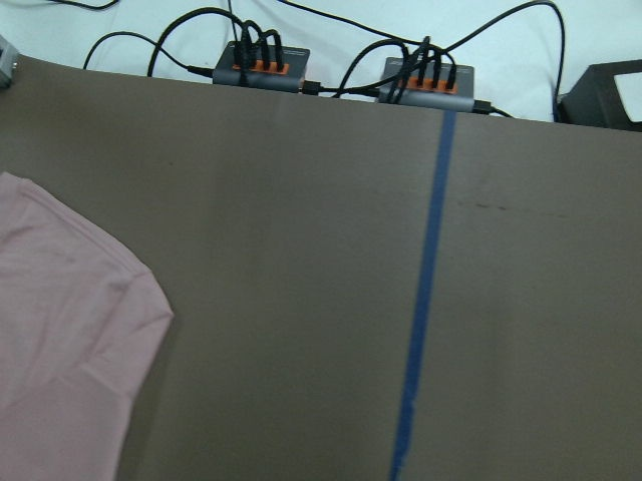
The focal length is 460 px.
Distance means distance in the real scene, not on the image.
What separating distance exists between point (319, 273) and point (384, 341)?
0.068 meters

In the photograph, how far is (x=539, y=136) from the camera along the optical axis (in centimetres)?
36.5

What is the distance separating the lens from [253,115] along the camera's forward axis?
38.6cm

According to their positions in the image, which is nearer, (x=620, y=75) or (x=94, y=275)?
(x=94, y=275)

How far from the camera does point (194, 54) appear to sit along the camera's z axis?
1.742 ft

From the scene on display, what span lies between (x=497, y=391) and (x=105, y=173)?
0.340m

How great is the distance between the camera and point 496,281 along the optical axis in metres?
0.335

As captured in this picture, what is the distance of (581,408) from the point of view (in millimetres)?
308

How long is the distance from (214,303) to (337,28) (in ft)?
1.170

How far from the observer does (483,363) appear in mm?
320

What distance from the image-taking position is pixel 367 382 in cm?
32.0

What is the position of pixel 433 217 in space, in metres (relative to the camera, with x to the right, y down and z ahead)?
(0.085, -0.016, 0.352)

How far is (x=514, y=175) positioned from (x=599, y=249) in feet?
0.264

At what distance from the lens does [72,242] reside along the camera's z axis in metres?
0.363

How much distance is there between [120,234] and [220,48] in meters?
0.277

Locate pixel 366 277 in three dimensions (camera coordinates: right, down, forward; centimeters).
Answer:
(3.3, 2.8, 34.1)

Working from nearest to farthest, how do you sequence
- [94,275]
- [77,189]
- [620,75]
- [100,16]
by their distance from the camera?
[94,275], [77,189], [620,75], [100,16]

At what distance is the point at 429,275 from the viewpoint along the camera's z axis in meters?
0.339

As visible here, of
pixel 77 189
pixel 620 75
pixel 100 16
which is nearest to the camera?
pixel 77 189

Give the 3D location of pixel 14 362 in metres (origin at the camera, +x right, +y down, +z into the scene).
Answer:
(-0.226, 0.091, 0.339)

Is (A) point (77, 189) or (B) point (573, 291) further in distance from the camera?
(A) point (77, 189)

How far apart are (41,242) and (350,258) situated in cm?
24.3

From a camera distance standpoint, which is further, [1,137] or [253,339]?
[1,137]
